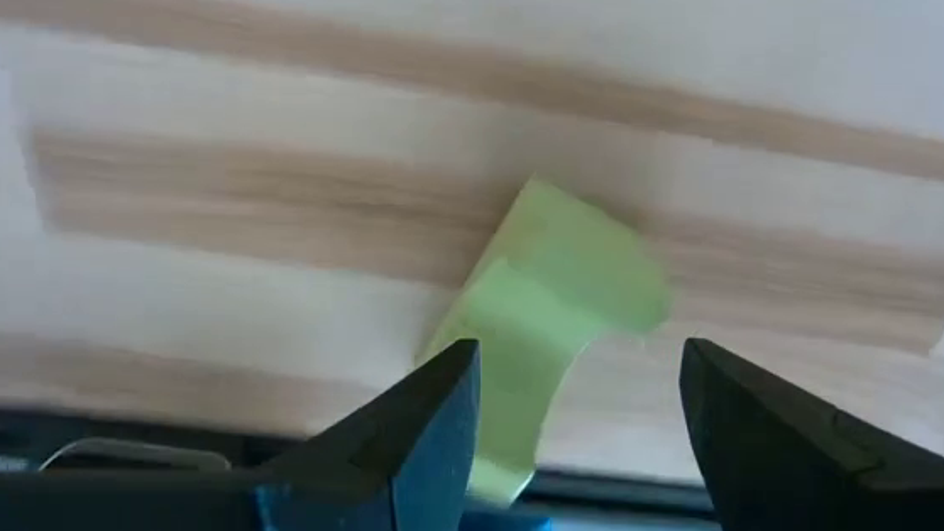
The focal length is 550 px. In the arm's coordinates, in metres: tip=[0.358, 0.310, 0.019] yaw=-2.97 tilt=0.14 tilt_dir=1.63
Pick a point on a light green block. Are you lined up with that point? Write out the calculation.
Light green block: at (548, 325)
Where the gripper would land: (579, 314)
Gap right in the image ~ -0.007 m
Gap up in the image ~ -0.002 m
Image right, in the arm's axes = (cos(yaw), sin(yaw)) = (cos(-2.97), sin(-2.97)) = (-0.985, -0.171)
Image up, in the arm's axes = (-sin(yaw), cos(yaw)) = (0.171, -0.985)
Move = gap right * image right + gap up * image up = -0.007 * (-0.985, -0.171) + (-0.002) * (0.171, -0.985) = (0.007, 0.003) m
New position = tip + move = (0.358, 0.310) + (0.007, 0.003) = (0.365, 0.313) m
Distance to move = sqrt(0.007**2 + 0.003**2) = 0.008 m
Lined up (within 0.02 m)? 0.008 < 0.02, so yes
